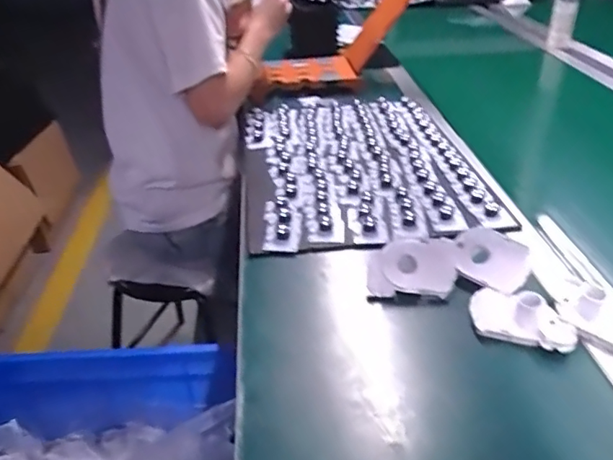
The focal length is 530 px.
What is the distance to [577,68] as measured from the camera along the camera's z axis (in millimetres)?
1383

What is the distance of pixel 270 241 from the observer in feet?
2.274

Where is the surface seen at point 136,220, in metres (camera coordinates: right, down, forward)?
(-0.340, -0.018, 1.070)

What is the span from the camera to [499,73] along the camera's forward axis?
147.1 cm

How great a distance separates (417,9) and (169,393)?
4.855 ft

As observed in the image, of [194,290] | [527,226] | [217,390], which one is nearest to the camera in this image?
[527,226]

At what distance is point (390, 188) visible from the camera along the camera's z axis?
794mm

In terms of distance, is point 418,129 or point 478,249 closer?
point 478,249

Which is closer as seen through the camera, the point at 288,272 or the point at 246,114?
the point at 288,272

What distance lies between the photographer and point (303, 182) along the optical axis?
800mm

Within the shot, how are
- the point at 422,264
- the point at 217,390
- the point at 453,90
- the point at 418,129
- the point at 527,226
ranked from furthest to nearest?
the point at 453,90 > the point at 418,129 > the point at 217,390 > the point at 527,226 > the point at 422,264

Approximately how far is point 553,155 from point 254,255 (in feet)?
3.738

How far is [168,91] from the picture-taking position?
0.903 m

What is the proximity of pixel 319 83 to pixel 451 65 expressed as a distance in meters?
0.518

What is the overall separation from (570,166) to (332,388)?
1258 millimetres

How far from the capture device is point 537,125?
1491 mm

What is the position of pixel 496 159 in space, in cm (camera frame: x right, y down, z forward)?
(55.4, -20.5, 155.8)

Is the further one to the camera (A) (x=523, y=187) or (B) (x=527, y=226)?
(A) (x=523, y=187)

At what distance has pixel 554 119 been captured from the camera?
146.2 centimetres

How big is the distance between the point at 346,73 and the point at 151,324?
2.837ft

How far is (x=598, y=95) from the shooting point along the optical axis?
139.0 centimetres

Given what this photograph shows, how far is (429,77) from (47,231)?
1230 mm

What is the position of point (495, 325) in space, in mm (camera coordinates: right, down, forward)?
(196, 99, 552)
